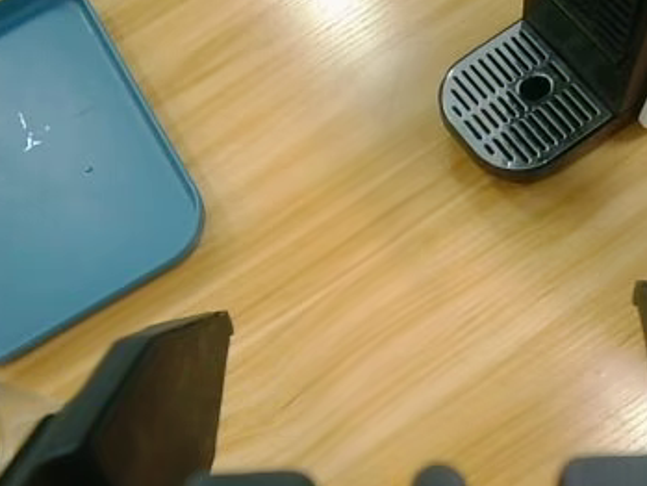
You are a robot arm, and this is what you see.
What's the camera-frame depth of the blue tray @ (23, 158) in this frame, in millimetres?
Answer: Roughly 400 millimetres
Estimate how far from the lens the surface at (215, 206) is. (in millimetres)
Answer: Roughly 357 millimetres
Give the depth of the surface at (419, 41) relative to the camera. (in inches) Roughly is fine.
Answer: Roughly 15 inches
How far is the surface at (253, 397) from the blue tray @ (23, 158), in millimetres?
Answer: Roughly 218 millimetres
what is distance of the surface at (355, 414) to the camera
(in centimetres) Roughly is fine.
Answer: Roughly 29 centimetres
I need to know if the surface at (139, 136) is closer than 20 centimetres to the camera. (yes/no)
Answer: No
